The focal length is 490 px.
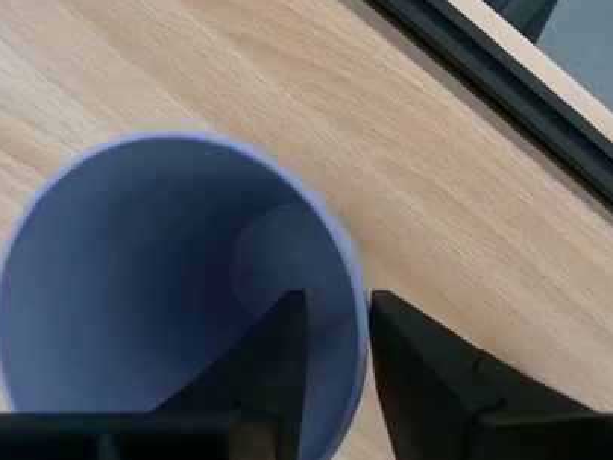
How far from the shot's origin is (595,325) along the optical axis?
0.229 metres

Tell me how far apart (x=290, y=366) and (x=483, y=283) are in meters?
0.176

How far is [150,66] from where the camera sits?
0.223 meters

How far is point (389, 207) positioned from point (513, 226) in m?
0.058

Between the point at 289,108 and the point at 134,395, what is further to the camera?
the point at 289,108

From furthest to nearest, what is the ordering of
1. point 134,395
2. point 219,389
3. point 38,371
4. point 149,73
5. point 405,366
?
point 149,73 > point 134,395 > point 38,371 > point 405,366 > point 219,389

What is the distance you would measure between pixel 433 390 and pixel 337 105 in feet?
0.561

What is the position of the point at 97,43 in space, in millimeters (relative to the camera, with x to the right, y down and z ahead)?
(-95, -85, 222)

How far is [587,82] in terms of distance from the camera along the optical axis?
110.8 cm

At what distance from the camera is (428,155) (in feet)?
0.740

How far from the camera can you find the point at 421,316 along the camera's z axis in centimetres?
9.2

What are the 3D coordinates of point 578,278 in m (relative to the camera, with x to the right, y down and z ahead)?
(0.125, 0.022, 0.228)

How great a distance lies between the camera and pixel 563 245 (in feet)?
0.747

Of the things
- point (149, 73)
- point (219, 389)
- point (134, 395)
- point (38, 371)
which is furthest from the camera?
point (149, 73)

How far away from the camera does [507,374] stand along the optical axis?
70mm

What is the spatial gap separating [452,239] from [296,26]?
4.72 inches

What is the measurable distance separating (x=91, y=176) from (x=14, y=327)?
35 millimetres

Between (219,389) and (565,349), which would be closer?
(219,389)

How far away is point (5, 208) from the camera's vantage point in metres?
0.225

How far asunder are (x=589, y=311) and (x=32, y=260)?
229 millimetres

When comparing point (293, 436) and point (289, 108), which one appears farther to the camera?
point (289, 108)

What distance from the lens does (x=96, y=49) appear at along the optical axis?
8.76 inches

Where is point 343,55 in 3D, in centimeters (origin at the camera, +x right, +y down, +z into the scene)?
(1.7, -7.9, 22.3)
